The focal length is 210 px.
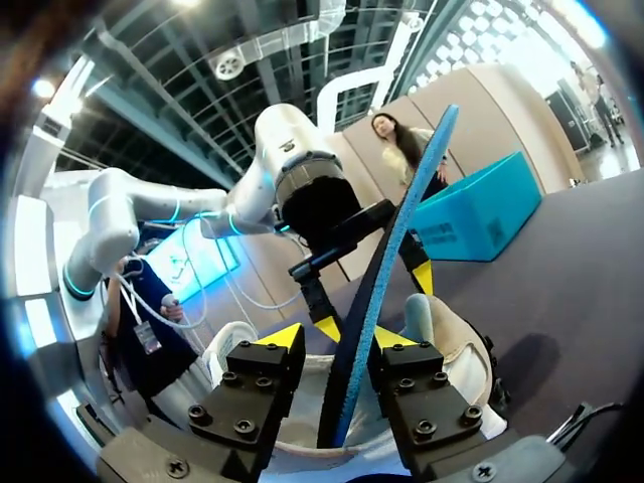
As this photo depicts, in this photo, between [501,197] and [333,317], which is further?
[501,197]

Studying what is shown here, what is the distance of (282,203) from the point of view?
0.173 m

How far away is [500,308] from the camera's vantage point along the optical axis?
0.644 ft

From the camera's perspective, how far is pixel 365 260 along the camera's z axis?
65.04 inches

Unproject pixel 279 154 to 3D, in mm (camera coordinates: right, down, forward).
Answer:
(-73, -120, 248)

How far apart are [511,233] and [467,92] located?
82.67 inches

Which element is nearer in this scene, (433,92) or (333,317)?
(333,317)

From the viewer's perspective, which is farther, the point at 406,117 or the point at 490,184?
the point at 406,117

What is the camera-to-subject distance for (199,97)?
2.843m

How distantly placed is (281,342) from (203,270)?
6.665ft

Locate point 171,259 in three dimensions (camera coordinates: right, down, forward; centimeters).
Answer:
(-160.4, 11.1, 161.6)

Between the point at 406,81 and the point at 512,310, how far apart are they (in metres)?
5.980

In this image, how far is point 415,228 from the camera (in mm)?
534

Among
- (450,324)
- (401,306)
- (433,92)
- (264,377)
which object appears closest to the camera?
(264,377)

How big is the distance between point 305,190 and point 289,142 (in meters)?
0.128

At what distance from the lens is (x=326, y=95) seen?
13.687ft

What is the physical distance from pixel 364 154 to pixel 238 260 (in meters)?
1.564

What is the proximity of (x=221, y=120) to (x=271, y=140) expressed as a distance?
5.320 m

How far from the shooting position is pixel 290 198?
0.550 ft

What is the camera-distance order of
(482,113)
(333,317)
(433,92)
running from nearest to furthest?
(333,317), (482,113), (433,92)

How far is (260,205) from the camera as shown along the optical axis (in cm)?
34.5

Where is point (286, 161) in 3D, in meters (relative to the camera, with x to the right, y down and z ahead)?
(-0.060, -0.104, 0.236)

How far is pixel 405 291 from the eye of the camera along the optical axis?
1.481 feet
